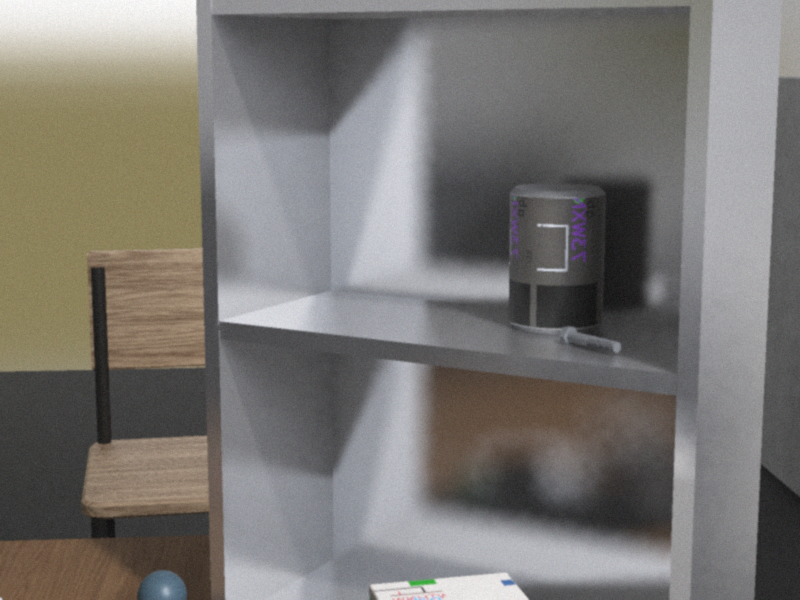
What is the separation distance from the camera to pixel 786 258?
3982mm

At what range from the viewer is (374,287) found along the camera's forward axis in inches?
48.75

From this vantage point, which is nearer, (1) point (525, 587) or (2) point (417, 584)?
(2) point (417, 584)

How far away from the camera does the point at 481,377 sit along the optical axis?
3.931 feet

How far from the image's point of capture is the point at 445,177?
1.19 m

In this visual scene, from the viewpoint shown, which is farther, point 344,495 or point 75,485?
point 75,485

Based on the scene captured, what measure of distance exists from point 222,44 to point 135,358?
1.77 m

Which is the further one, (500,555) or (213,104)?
(500,555)

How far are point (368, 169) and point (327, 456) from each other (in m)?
0.27

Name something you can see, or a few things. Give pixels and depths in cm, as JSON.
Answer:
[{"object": "bolt", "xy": [574, 338], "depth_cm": 101.6}]

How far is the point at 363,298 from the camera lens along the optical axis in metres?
1.22

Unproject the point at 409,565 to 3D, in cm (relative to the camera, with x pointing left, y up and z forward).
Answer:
(-0.9, -24.3, 126.5)

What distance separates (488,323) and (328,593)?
0.30m

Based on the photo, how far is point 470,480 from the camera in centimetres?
122.0

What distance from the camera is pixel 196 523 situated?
3700 mm

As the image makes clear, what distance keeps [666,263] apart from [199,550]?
0.57 meters

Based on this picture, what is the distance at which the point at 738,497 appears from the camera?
3.406 ft

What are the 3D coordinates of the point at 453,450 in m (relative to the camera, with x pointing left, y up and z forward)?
(-0.047, -0.133, 1.223)
